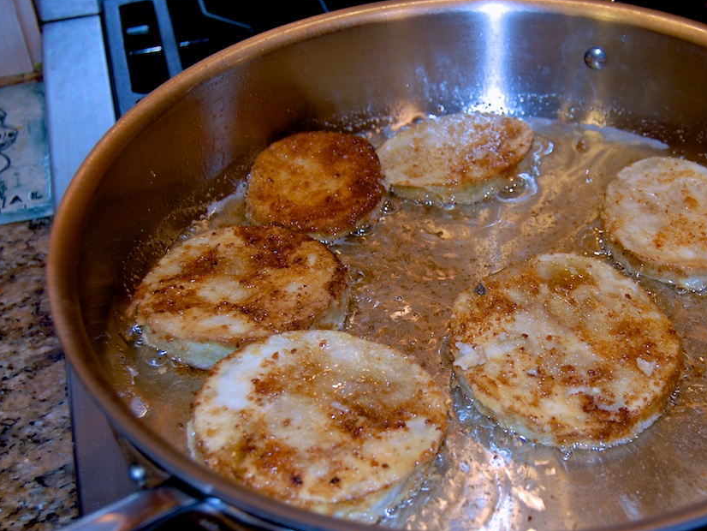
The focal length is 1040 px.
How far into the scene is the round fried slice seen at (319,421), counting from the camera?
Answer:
39.1 centimeters.
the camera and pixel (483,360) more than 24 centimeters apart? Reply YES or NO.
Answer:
YES.
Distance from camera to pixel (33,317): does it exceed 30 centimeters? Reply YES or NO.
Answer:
YES.
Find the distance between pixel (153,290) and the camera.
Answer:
44.4 centimeters.
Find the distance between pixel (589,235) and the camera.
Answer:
50.5 centimeters.
